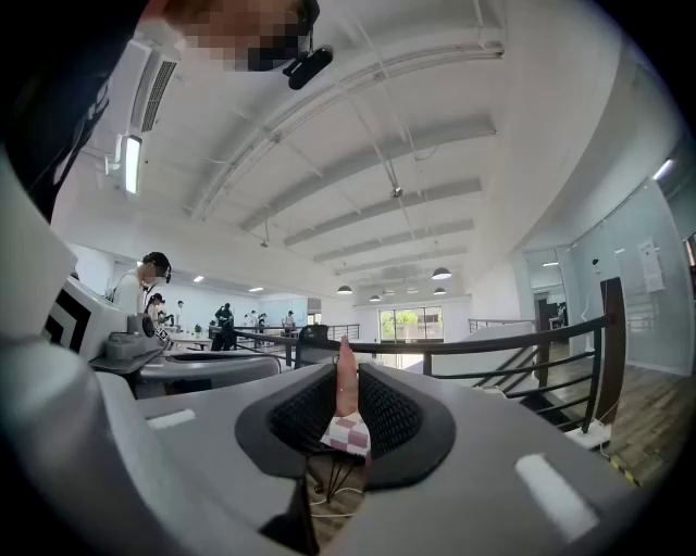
What's the depth to the point at column 423, row 227?
The camera depth at the point at column 423, row 227 is 14.2 feet.
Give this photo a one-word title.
Indoors
If I'm looking through this camera, how far away is the point at column 268, row 207?
The camera sees the point at column 268, row 207 at a depth of 10.8 feet.
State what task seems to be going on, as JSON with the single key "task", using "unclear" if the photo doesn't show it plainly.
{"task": "unclear"}
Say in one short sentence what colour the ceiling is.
The ceiling is white.
Depth check: is the point near column 346, row 381 in front of the point at column 221, row 335 from the camera's point of view?
Yes
Which is the more distant of the point at column 258, row 148 and the point at column 392, row 277?
Between the point at column 258, row 148 and the point at column 392, row 277, the object deeper in the scene is the point at column 392, row 277.
